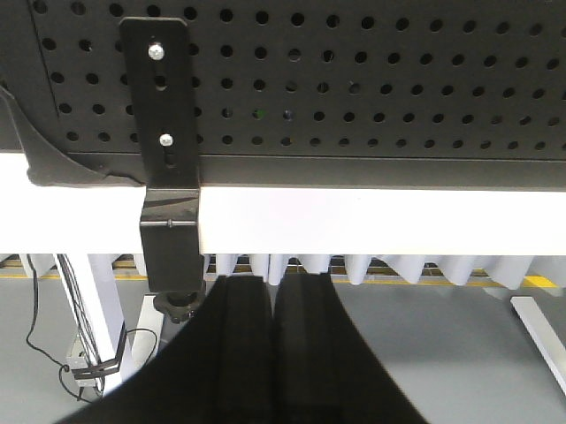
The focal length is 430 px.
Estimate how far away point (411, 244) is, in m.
0.255
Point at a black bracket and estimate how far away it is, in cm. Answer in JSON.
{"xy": [154, 41], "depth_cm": 20.5}
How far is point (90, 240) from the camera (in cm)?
24.2
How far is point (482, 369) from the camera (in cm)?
113.0
